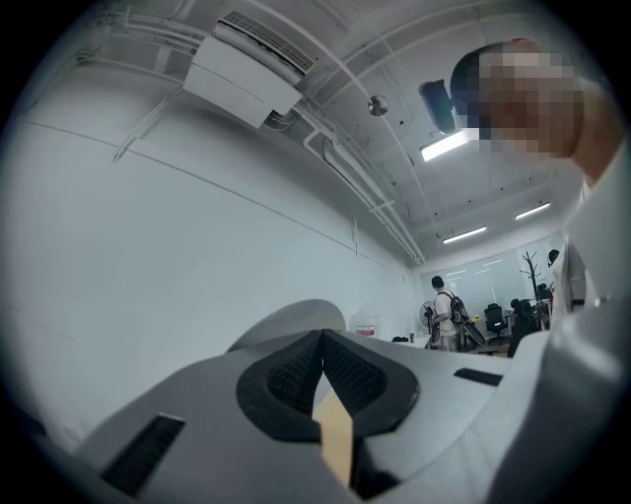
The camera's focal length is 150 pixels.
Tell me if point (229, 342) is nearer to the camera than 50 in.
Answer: yep
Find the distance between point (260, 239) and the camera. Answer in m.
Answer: approximately 1.095 m
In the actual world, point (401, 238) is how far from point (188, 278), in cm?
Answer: approximately 333.2 cm
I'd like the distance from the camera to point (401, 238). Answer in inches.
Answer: approximately 112.4 in
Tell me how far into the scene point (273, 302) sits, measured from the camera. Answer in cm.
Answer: approximately 102.3 cm
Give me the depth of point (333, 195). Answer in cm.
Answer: approximately 213.0 cm
